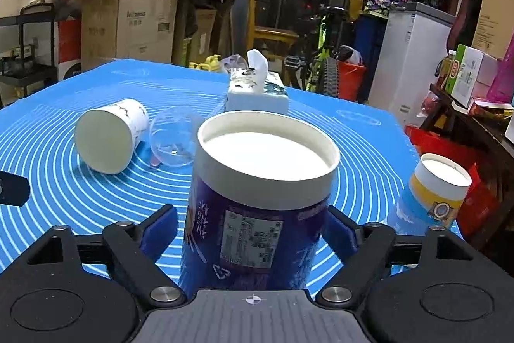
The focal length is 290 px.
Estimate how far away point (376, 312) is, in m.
0.048
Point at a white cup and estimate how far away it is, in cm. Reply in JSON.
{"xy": [108, 134], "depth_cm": 25.2}
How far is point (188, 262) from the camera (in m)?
0.117
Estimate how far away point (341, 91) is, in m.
2.090
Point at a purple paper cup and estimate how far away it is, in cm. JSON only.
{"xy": [263, 176], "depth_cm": 9.2}
